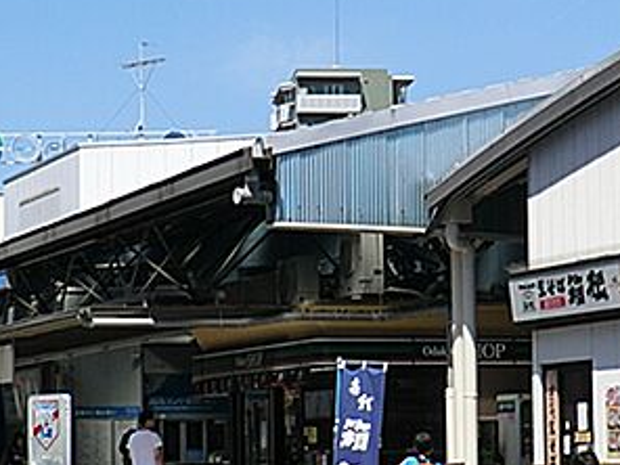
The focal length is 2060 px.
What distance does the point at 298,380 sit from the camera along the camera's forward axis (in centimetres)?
3392

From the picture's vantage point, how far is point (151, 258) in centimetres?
3219

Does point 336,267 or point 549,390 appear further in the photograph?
point 336,267

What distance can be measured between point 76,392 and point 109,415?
74.3 inches

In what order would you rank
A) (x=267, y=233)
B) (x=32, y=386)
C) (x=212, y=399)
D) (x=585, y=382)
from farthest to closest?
1. (x=32, y=386)
2. (x=212, y=399)
3. (x=267, y=233)
4. (x=585, y=382)

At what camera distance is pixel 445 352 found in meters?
32.6

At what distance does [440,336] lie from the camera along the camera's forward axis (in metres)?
32.7

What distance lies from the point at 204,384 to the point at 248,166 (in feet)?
37.5

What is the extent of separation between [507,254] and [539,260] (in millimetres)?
4725

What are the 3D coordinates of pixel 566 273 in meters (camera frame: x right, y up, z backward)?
(3.27, -0.52, -26.08)

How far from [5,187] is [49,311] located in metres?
22.5

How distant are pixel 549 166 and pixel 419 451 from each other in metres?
5.68

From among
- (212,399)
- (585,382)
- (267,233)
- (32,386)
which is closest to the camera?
(585,382)

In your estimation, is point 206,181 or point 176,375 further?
point 176,375

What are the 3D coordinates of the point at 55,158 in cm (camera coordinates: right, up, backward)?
(-644, 188, -5270)

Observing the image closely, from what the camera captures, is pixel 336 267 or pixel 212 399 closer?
pixel 336 267

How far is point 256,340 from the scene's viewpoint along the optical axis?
3494cm

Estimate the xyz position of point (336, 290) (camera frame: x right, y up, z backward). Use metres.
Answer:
(0.41, -0.91, -32.37)

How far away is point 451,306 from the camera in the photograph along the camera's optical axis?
2892 cm

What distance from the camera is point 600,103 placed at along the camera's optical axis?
2577 centimetres

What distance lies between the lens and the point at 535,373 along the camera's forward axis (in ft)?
89.8

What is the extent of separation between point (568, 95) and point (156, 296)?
8.64m

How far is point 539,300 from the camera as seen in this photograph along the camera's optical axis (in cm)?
2683
